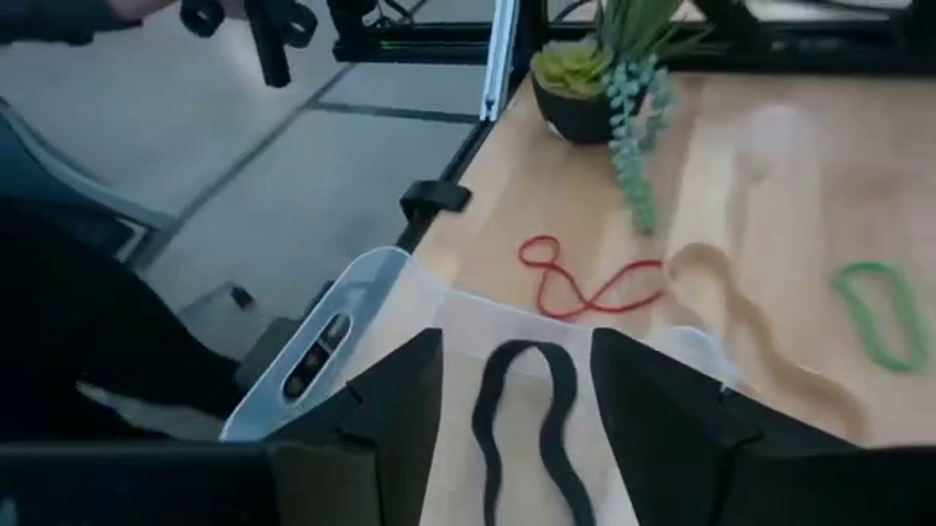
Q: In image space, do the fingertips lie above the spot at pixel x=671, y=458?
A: Yes
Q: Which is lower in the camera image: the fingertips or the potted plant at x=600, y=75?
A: The fingertips
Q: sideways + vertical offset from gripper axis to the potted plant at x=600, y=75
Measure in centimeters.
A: Right 9.0 centimeters; up 6.5 centimeters
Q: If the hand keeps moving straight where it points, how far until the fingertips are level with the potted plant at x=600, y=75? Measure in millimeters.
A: Roughly 302 millimeters
